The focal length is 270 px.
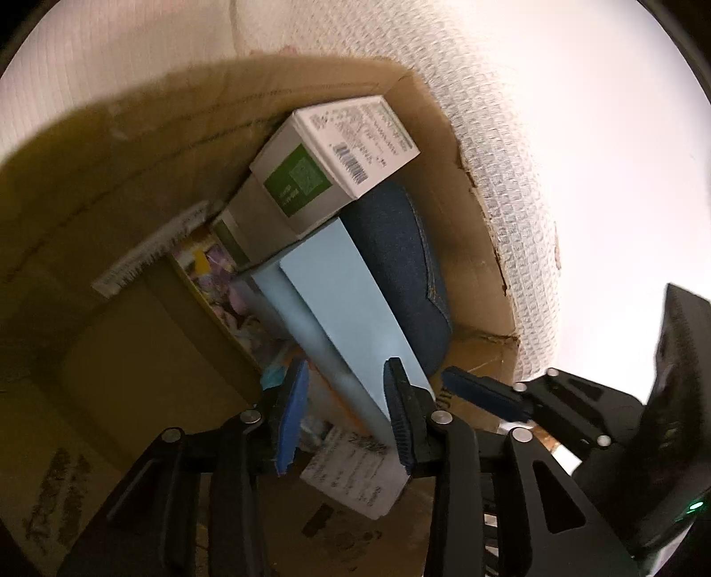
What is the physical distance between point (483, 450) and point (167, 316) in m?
0.199

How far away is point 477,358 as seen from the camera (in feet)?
0.801

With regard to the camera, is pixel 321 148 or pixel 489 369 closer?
pixel 321 148

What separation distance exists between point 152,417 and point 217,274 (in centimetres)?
12.2

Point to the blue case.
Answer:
[347, 320]

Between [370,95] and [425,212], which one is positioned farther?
[425,212]

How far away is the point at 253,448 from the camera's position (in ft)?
0.226

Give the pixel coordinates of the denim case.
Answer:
(400, 266)

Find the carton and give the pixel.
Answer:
(333,156)

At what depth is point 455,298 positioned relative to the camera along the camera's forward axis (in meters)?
0.257

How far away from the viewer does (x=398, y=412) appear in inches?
3.43

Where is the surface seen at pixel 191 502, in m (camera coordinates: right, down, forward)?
(-0.047, 0.059, 0.052)

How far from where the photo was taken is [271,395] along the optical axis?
0.094m

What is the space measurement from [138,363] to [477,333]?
304 mm

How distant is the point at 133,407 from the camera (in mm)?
134

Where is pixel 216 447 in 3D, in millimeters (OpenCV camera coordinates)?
(-41, 45, 66)

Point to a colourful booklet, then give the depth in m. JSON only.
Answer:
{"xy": [218, 284], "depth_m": 0.191}

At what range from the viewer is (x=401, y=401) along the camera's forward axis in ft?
0.287

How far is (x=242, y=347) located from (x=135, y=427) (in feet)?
0.362

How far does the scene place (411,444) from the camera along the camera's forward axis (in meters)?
0.070

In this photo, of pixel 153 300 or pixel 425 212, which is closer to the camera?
pixel 153 300
